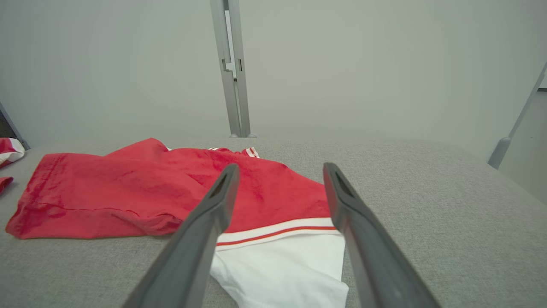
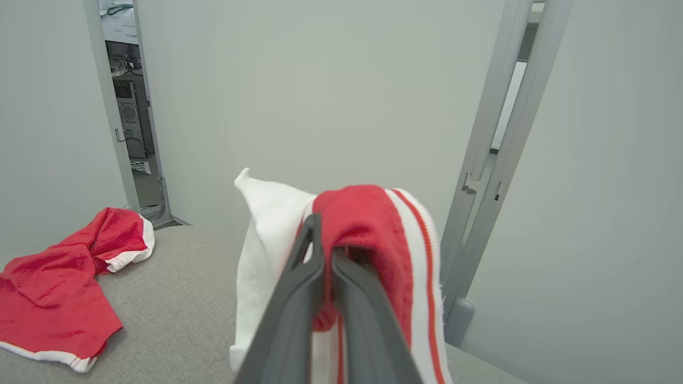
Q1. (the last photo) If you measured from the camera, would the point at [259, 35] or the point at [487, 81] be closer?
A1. the point at [487, 81]

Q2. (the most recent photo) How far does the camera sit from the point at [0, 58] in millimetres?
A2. 557 mm

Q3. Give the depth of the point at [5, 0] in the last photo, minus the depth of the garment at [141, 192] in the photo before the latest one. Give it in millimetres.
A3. 276 mm

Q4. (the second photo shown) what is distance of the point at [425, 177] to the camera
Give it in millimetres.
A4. 607 mm

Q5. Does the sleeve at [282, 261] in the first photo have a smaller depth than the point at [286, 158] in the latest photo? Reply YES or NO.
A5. YES

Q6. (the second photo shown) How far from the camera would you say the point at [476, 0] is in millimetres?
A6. 489 mm

